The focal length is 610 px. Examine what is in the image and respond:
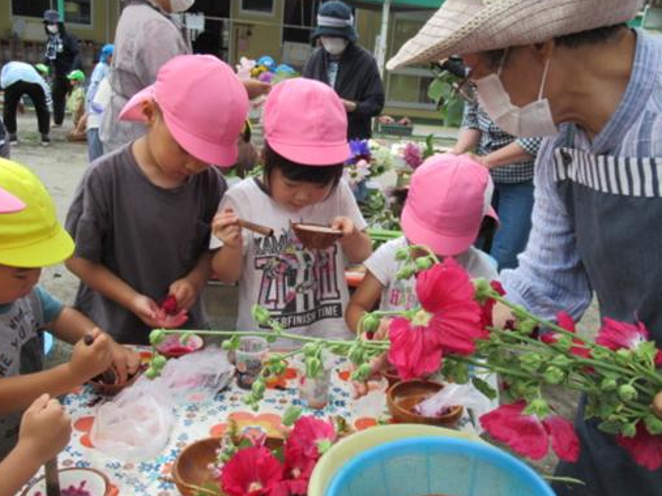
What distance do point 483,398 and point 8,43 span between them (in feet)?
51.6

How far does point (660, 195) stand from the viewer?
1048 millimetres

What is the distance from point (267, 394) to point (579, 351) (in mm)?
999

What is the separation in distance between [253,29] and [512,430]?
1561 centimetres

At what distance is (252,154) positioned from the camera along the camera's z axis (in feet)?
10.2

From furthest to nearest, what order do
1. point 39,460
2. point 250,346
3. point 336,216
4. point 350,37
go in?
1. point 350,37
2. point 336,216
3. point 250,346
4. point 39,460

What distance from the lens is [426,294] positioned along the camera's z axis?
883 mm

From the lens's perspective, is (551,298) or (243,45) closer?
(551,298)

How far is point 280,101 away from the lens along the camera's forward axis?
213 centimetres

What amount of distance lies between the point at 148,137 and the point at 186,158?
21cm

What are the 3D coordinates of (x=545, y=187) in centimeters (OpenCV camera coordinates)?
(51, -14, 142)

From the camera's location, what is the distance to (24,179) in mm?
1559

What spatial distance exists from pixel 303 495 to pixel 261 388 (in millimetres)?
347

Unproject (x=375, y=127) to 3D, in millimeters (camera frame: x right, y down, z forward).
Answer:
(980, -2660, 13333)

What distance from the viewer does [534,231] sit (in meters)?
1.51

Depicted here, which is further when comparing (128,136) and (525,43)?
(128,136)

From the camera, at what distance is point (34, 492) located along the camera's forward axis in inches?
48.9

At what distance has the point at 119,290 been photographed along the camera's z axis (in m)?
2.03

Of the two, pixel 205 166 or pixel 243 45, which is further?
pixel 243 45

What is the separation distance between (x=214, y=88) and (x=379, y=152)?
8.73ft

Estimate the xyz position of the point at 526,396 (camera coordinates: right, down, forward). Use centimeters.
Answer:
(29, 22, 90)

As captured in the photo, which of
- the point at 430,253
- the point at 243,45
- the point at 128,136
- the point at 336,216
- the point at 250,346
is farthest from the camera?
the point at 243,45

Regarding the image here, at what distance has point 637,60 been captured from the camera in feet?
3.62
